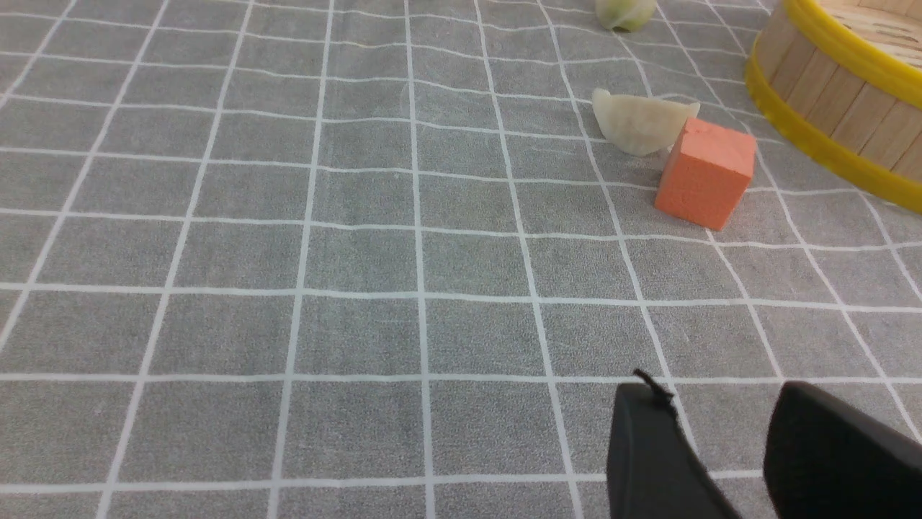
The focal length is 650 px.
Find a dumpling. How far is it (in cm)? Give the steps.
Pixel: (637, 122)
Opposite edges: (637, 155), (646, 96)
Size in the image = √((646 − 637)² + (155 − 96)²) = 60 px
Real size ≈ 3.3 cm
Depth = focal length × real size / size in the image = 650 × 3.3 / 60 = 35.8 cm
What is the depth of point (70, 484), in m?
0.192
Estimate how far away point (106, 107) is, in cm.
31.8
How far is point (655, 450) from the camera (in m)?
0.088
